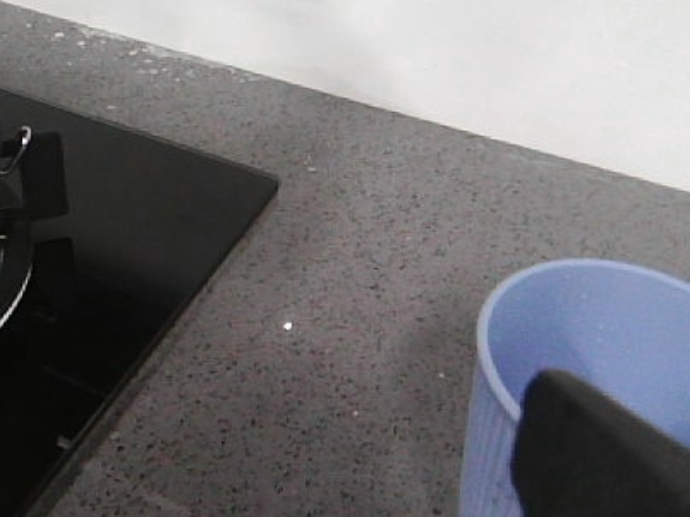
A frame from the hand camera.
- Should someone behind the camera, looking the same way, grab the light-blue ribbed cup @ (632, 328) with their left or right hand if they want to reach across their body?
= left
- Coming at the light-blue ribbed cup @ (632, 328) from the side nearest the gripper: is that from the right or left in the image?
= left
